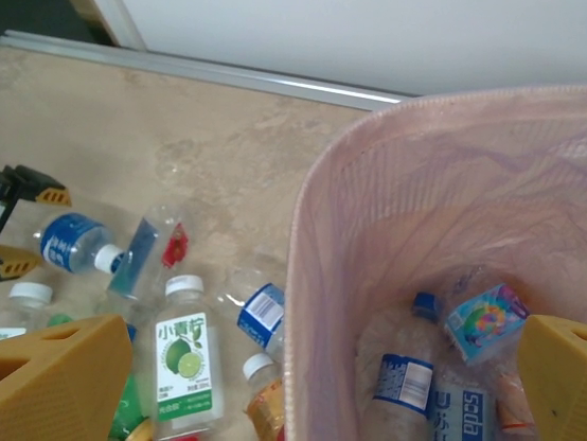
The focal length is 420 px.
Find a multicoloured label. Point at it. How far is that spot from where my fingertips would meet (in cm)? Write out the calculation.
Where the fingertips would meet: pixel (322, 334), depth ≈ 9.4 cm
Multicoloured label: pixel (483, 319), depth ≈ 34.6 cm
Forward = object depth − fingertip depth = 34.6 − 9.4 = 25.2 cm
Right of the fingertips ≈ 13.6 cm
Down from the fingertips ≈ 7.9 cm
Straight-line distance = √(forward² + right² + down²) = √(25.2² + 13.6² + 7.9²) = 29.7 cm
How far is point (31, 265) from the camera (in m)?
0.489
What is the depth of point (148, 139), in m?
0.622
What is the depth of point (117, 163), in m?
0.602
